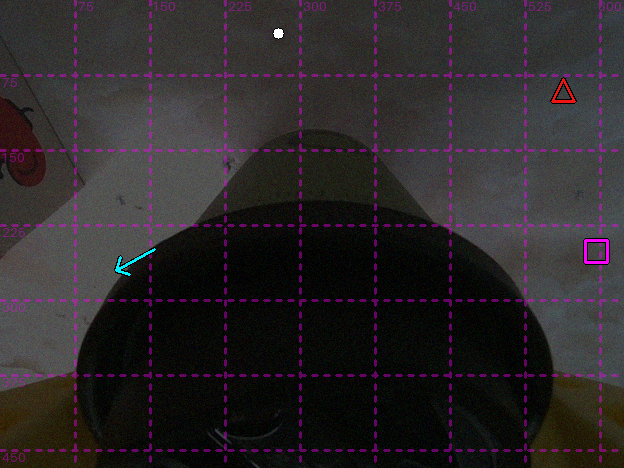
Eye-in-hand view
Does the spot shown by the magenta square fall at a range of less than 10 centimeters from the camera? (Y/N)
N.
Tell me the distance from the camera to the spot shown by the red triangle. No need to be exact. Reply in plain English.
15 centimeters.
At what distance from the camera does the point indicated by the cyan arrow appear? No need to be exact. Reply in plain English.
19 centimeters or so.
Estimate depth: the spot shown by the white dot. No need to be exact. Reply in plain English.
Depth: 14 centimeters.
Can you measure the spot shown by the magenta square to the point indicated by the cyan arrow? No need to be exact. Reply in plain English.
About 23 centimeters, straight-line.
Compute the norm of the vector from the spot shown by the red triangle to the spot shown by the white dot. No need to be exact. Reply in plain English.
Approximately 11 centimeters.
